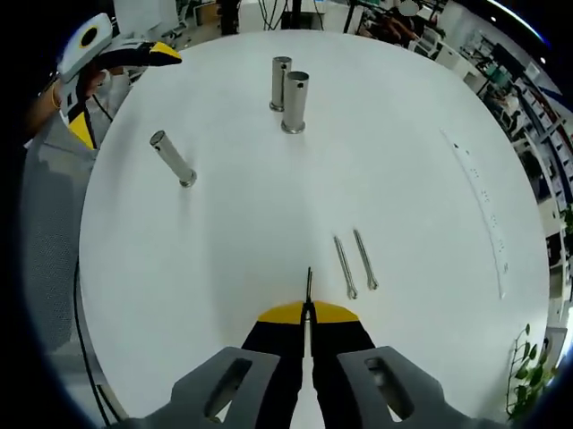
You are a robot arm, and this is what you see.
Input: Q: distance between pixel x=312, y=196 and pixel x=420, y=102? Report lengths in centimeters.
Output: It comes to 29.3 cm.
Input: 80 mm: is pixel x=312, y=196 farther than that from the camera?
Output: Yes.
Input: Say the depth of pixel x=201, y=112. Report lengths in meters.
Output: 0.186 m.
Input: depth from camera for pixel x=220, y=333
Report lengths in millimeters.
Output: Estimated at 117 mm.
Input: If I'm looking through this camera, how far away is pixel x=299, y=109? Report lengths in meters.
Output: Pixel x=299, y=109 sits about 0.157 m away.
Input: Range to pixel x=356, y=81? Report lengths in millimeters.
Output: Approximately 232 mm.
